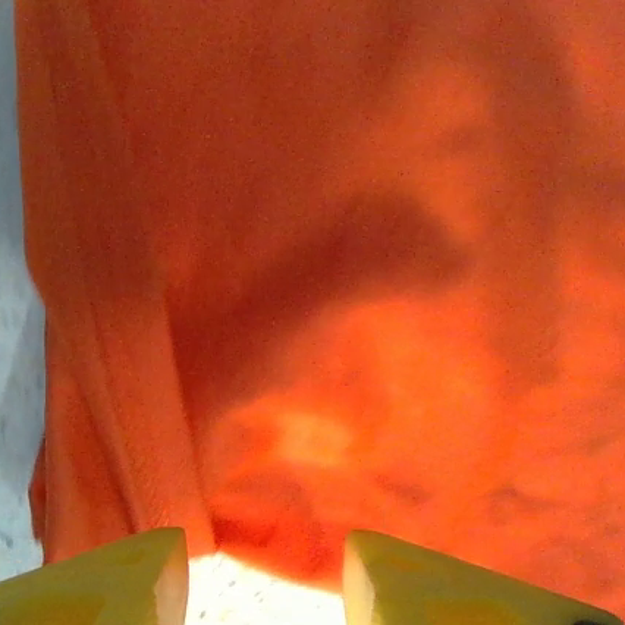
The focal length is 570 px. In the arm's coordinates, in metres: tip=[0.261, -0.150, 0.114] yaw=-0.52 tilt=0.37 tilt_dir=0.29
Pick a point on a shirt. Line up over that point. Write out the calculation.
Shirt: at (374, 222)
Spot straight below the gripper: (199, 421)
Offset right in the image ≈ 0.056 m
Offset up in the image ≈ 0.056 m
Image right, in the arm's axes = (cos(yaw), sin(yaw)) = (cos(-0.52), sin(-0.52)) = (0.868, -0.497)
Image up, in the arm's axes = (-sin(yaw), cos(yaw)) = (0.497, 0.868)
Move = offset right * image right + offset up * image up = 0.056 * (0.868, -0.497) + 0.056 * (0.497, 0.868) = (0.076, 0.021) m
Target = tip + move = (0.261, -0.150) + (0.076, 0.021) = (0.337, -0.129) m
Length of the move = sqrt(0.076^2 + 0.021^2) = 0.079 m
Lined up already (within 0.02 m)? 0.079 >= 0.02, so no
